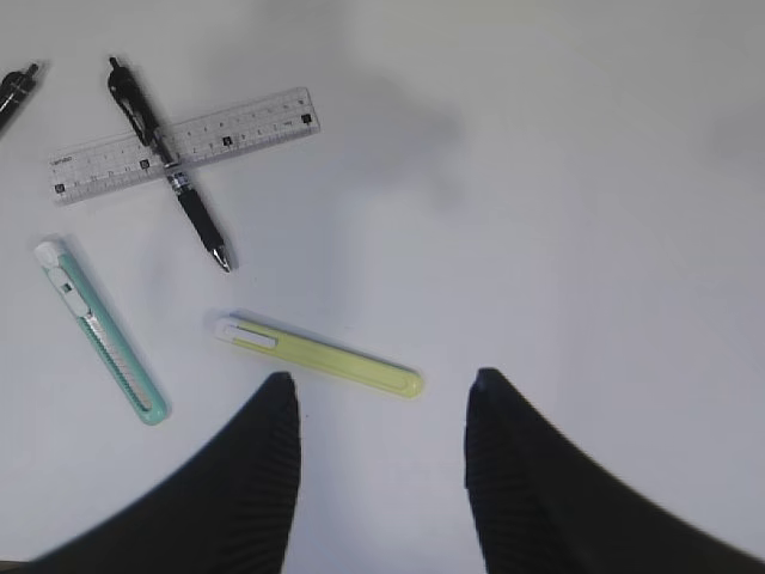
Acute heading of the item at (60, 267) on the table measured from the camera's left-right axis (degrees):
59
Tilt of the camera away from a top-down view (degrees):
3
